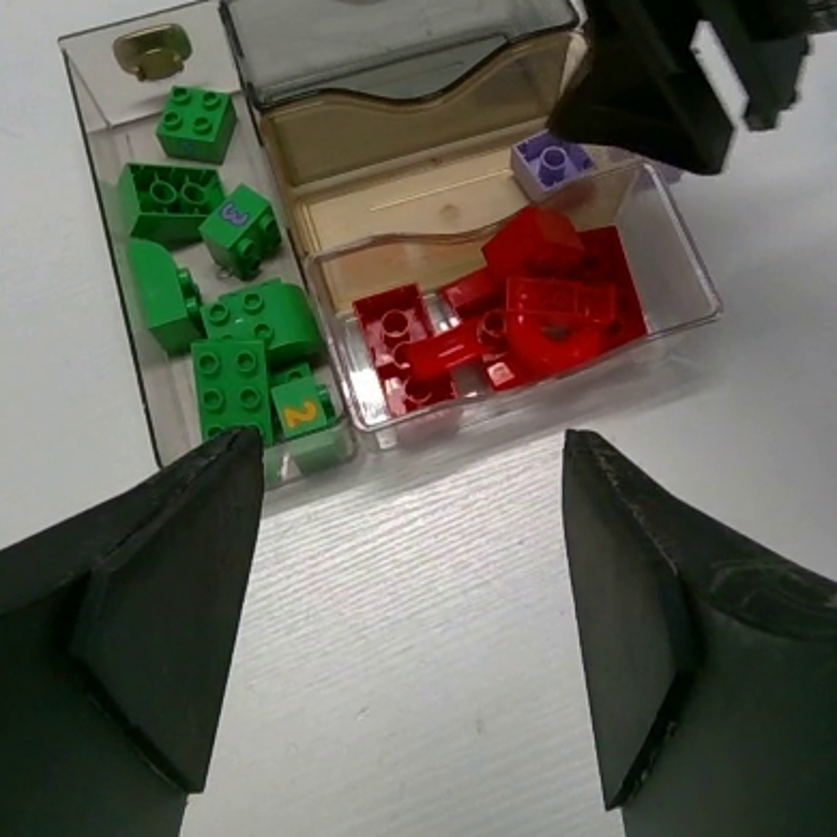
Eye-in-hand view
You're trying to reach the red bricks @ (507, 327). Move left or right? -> right
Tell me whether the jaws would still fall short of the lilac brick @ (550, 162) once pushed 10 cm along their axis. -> Yes
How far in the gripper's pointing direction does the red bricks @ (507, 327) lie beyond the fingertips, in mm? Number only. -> 163
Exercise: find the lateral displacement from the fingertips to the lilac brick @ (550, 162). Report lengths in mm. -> 60 right
